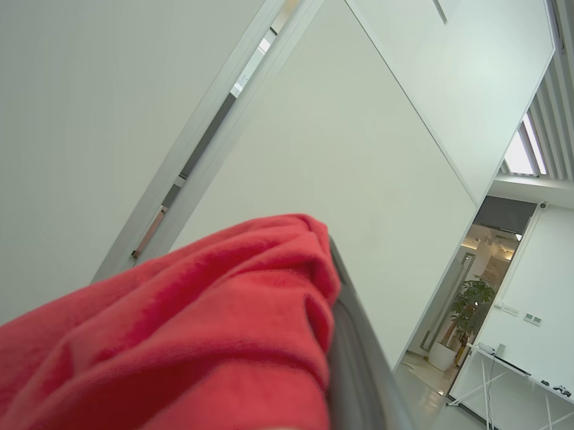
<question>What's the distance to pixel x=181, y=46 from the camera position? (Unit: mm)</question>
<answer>About 474 mm from the camera.</answer>
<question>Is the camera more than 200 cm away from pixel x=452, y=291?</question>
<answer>yes</answer>
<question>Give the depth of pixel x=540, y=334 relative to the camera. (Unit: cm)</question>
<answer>Close to 293.7 cm.</answer>
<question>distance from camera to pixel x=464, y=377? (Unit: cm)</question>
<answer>Close to 324.0 cm.</answer>
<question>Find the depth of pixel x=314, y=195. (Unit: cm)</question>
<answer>About 68.6 cm.</answer>
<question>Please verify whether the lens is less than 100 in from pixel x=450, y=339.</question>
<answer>no</answer>
